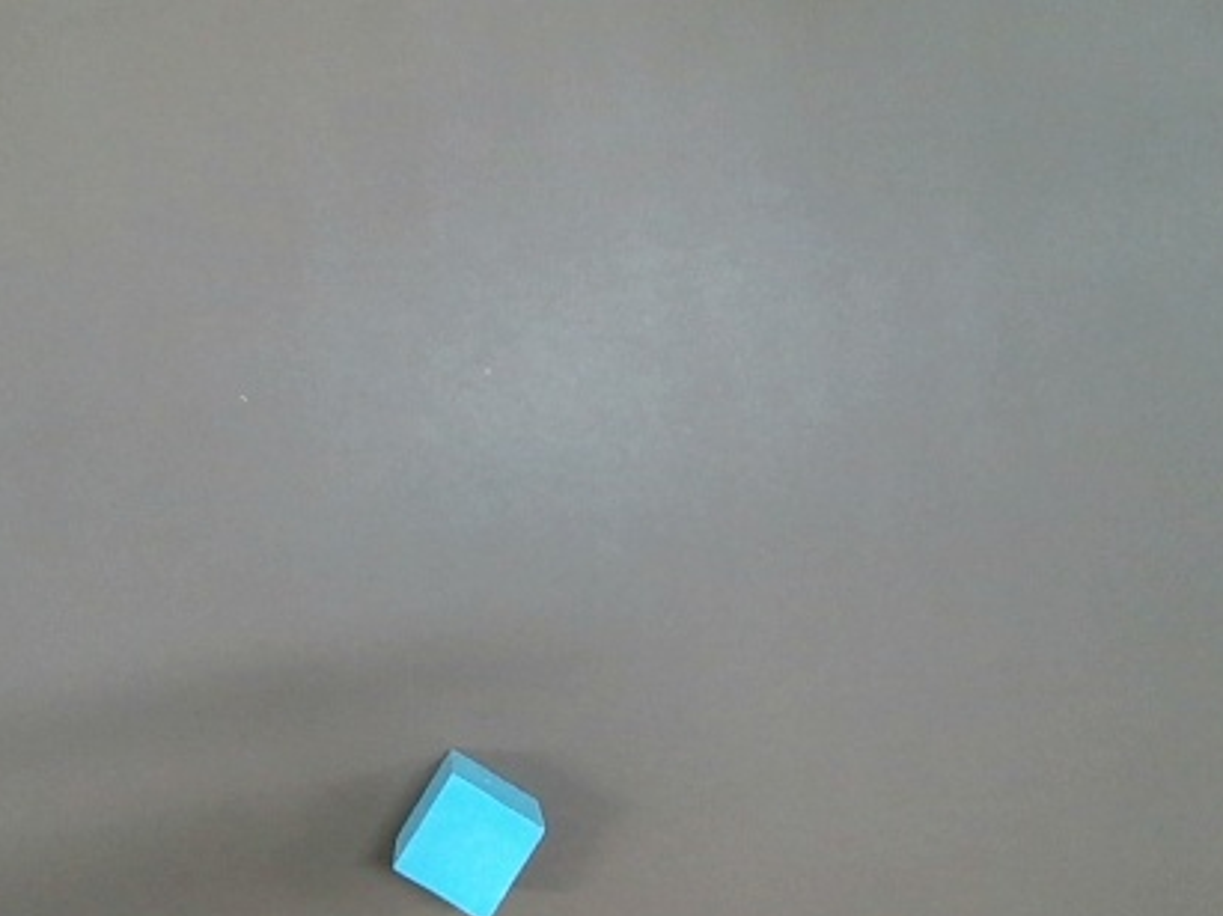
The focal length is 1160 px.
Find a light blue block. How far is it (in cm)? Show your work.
Location: (471, 834)
Edges: (435, 892), (504, 780)
Apparent span = √((504 - 435)² + (892 - 780)²) = 132 px
Actual span ≈ 6.9 cm
Depth = focal length · actual span / apparent span = 1160 · 6.9 / 132 = 60.6 cm
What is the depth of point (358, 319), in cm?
64.4
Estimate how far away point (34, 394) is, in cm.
64.3
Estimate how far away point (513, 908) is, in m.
0.669
